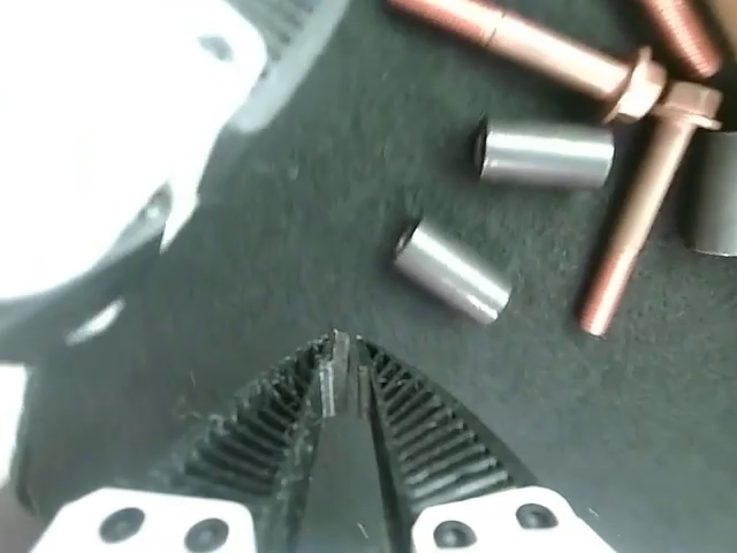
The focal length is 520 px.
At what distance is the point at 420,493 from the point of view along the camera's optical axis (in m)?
0.083

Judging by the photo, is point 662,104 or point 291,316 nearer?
point 662,104

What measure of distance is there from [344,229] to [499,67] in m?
0.069

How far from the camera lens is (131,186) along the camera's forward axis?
16.8 cm

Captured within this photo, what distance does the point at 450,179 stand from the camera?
0.549 feet

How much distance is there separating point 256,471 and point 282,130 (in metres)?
0.109

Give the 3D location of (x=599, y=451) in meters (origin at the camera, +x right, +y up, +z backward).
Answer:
(0.085, -0.066, -0.189)

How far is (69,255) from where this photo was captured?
0.570ft

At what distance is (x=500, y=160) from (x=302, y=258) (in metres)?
0.070

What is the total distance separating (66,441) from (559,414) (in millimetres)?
179

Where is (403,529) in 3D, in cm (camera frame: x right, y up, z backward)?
(0.6, -3.8, -7.6)

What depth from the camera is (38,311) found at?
179 millimetres

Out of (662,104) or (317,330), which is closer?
(662,104)

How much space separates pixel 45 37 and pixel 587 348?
0.198 metres

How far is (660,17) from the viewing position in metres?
0.140

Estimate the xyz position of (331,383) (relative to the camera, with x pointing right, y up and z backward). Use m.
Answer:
(-0.007, -0.026, -0.119)

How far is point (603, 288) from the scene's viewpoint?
0.163 metres

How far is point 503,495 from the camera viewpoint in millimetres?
79

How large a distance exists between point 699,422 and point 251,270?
0.166 meters

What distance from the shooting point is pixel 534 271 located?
17.4cm
